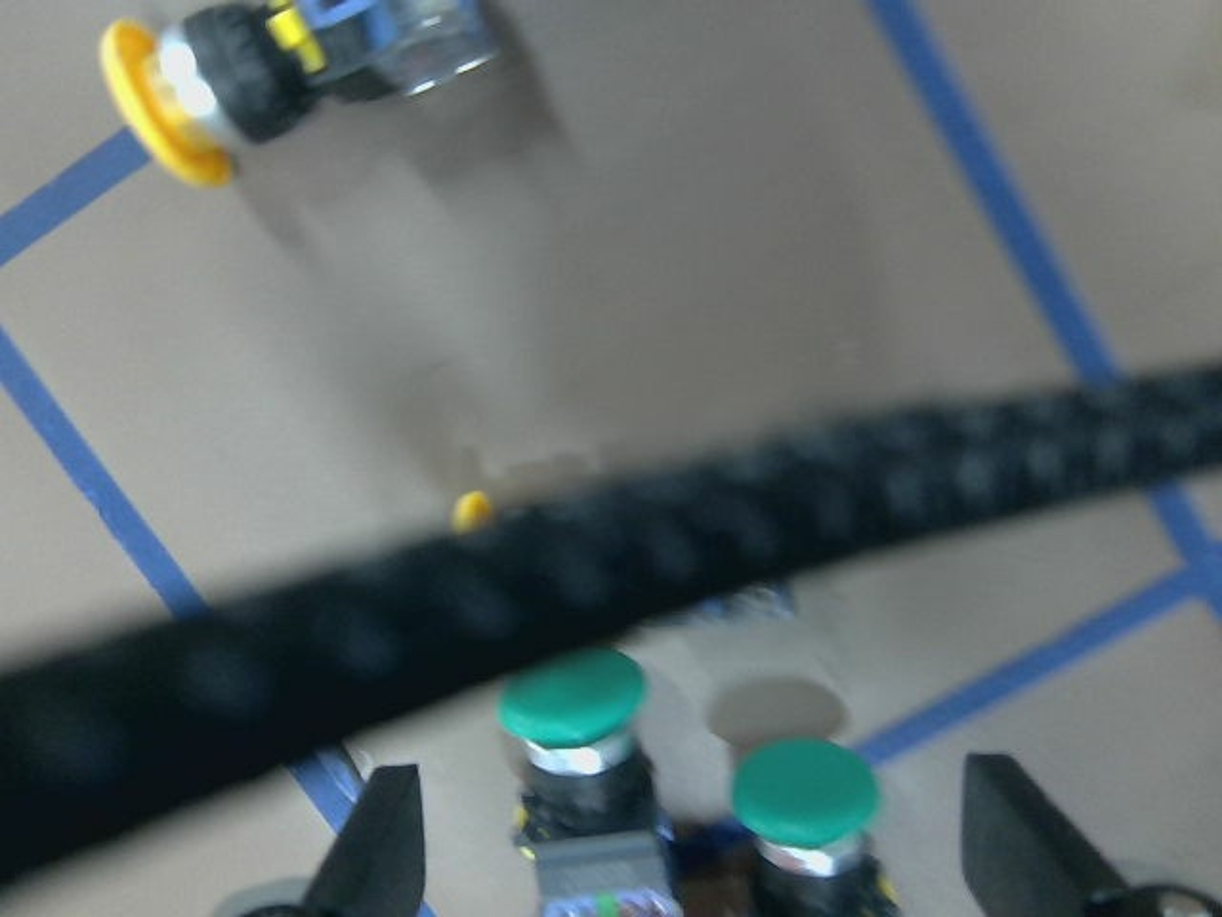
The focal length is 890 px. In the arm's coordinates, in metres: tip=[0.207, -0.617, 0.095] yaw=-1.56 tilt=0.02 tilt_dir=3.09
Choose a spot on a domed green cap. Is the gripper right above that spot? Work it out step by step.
Domed green cap: pixel (804, 791)
Going straight down, the gripper lands at: (662, 614)
Gap right in the image ~ 0.038 m
Gap up in the image ~ -0.044 m
Image right, in the arm's axes = (cos(yaw), sin(yaw)) = (cos(-1.56), sin(-1.56)) = (0.011, -1.000)
Image up, in the arm's axes = (-sin(yaw), cos(yaw)) = (1.000, 0.011)
Move = gap right * image right + gap up * image up = 0.038 * (0.011, -1.000) + (-0.044) * (1.000, 0.011) = (-0.044, -0.038) m
Target = tip + move = (0.207, -0.617) + (-0.044, -0.038) = (0.163, -0.655) m
Distance to move = sqrt((-0.044)**2 + (-0.038)**2) = 0.058 m
Lined up (within 0.02 m)? 0.058 >= 0.02, so no
